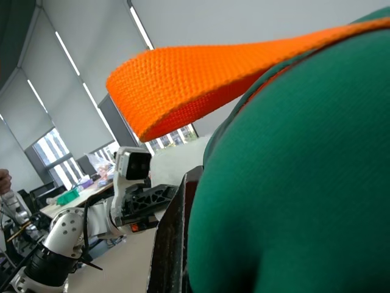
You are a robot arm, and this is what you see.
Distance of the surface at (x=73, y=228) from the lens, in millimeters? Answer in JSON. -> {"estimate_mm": 333}
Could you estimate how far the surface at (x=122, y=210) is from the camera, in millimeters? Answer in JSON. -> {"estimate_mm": 285}
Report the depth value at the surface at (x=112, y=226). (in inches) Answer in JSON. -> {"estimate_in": 12.4}
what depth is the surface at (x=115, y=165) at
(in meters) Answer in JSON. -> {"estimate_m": 0.315}
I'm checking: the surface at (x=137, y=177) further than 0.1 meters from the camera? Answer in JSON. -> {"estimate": true}
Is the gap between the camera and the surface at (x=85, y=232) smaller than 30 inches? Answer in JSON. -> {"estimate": true}
